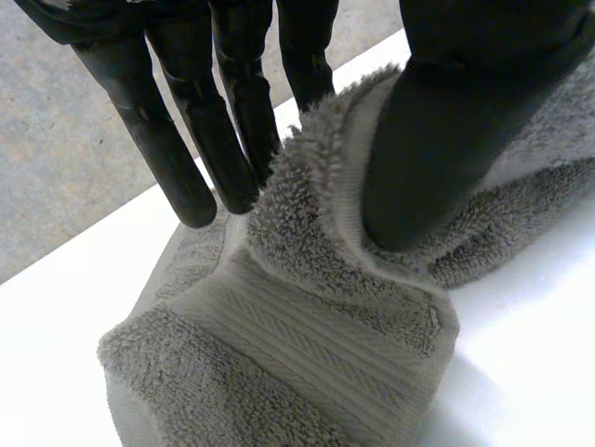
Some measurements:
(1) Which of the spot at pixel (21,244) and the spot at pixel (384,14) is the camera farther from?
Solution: The spot at pixel (384,14).
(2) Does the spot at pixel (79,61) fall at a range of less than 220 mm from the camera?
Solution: No.
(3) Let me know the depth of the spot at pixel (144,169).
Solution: 605 mm.
